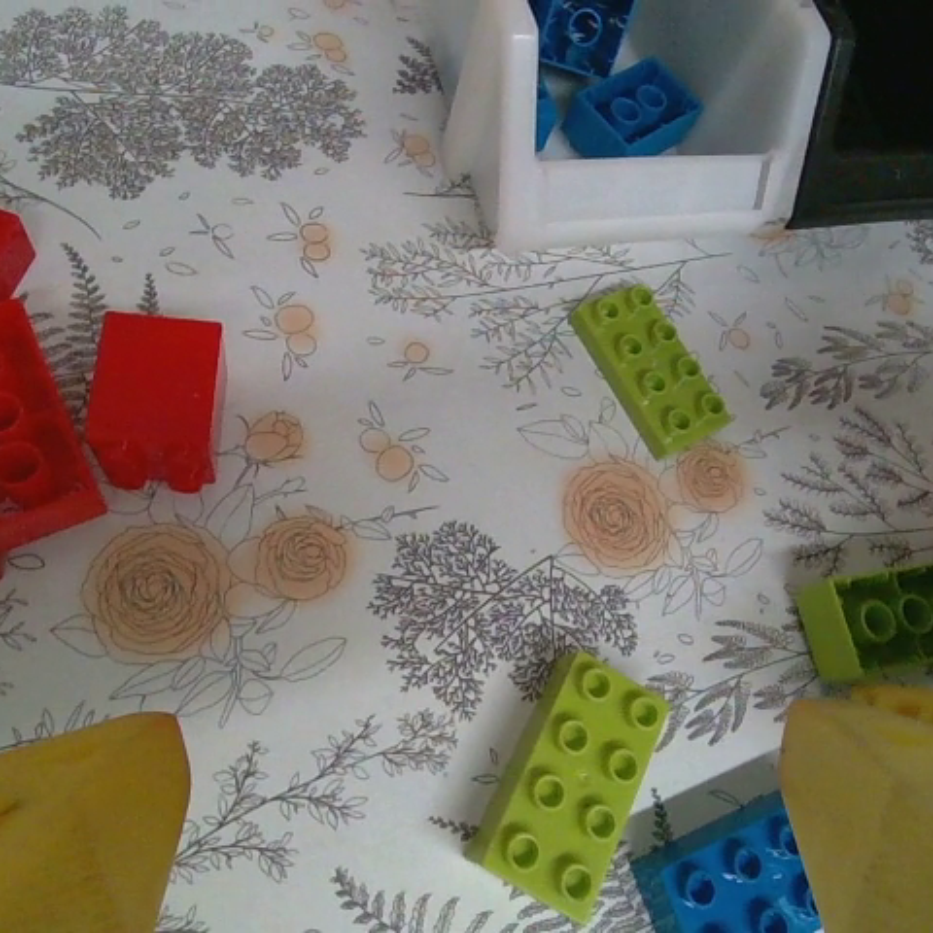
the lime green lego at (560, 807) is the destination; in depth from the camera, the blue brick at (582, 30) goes closer
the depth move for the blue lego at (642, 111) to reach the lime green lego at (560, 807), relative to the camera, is closer
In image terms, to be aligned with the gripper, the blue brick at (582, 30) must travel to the left.
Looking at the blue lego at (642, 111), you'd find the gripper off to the left in this shot.
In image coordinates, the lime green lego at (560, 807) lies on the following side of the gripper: right.
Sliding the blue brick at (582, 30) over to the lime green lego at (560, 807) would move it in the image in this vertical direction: down.
